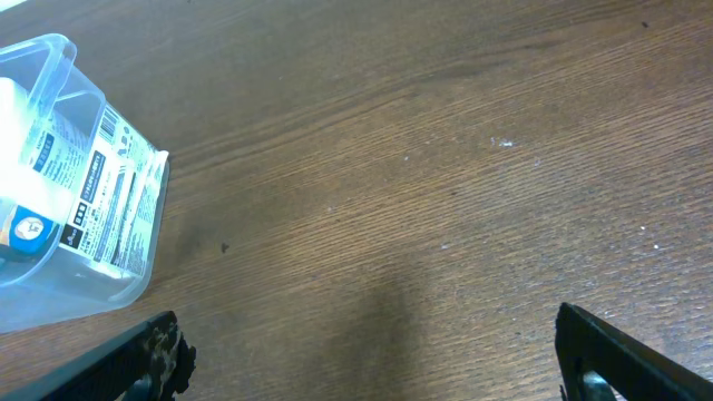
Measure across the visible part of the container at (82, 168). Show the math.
True size ≈ 13.0 cm
Opposite edges: (84, 77), (84, 315)
Size in pixels = 315 − 77 = 238 px
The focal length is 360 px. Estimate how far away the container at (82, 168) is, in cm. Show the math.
Depth = focal length × true size ÷ size in pixels = 360 × 13.0 ÷ 238 = 19.7 cm
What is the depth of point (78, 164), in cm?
17.7
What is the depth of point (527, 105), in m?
0.22
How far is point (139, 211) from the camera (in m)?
0.22
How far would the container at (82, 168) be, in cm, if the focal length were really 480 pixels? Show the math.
Depth = focal length × true size ÷ size in pixels = 480 × 13.0 ÷ 238 = 26.2 cm
